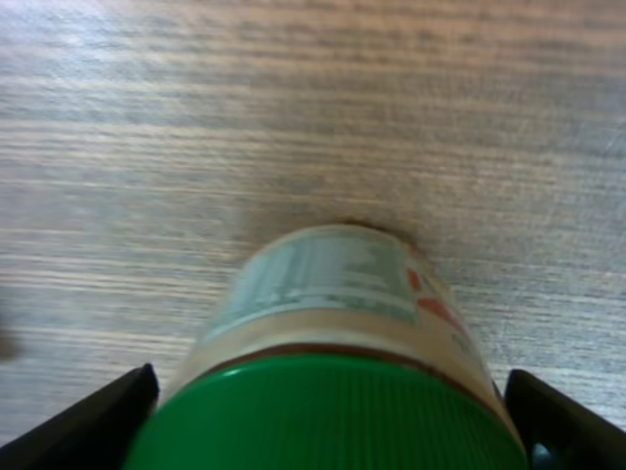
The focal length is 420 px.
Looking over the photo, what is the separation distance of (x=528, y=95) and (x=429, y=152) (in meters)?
0.027

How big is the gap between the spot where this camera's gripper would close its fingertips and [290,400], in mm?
40

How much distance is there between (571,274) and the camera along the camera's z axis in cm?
11.5

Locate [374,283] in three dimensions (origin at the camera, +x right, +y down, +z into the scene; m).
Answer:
(0.013, 0.010, 0.085)

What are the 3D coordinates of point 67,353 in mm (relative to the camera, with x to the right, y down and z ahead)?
(-80, 39, 141)

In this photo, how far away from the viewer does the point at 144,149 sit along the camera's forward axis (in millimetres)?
115

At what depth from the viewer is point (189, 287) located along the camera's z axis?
128 millimetres

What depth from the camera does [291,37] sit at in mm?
102

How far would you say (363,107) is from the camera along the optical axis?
0.347 ft

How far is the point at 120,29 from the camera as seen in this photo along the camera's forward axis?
105mm

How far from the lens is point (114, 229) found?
124mm

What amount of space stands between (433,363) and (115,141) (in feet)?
0.322

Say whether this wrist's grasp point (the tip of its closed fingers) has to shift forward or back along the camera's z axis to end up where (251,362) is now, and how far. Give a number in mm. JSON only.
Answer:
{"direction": "back", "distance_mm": 29}

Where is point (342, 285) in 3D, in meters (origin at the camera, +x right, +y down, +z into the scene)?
(0.006, 0.010, 0.082)

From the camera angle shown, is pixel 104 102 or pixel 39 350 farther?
pixel 39 350

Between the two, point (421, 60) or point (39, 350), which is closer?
point (421, 60)

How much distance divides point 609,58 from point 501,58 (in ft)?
0.083

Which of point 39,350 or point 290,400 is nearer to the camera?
point 290,400

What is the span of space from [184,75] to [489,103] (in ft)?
0.252

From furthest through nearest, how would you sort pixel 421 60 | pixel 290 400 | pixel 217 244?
1. pixel 217 244
2. pixel 421 60
3. pixel 290 400

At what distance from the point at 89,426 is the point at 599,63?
130mm

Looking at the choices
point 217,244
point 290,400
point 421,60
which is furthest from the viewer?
point 217,244

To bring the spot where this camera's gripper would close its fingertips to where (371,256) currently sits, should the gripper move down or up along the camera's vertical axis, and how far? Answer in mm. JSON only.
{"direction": "up", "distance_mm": 30}

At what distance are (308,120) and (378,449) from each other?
80 mm

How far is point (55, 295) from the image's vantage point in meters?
0.134

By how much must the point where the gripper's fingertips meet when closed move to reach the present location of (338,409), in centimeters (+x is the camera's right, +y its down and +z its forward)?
(0.0, -1.2, -3.9)

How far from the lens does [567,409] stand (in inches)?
2.78
